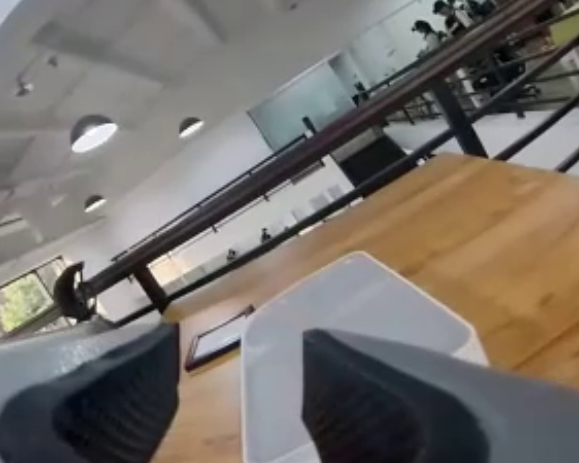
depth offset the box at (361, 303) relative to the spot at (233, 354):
-217 millimetres
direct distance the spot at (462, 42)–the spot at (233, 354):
1191 millimetres
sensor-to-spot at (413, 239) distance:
600 millimetres
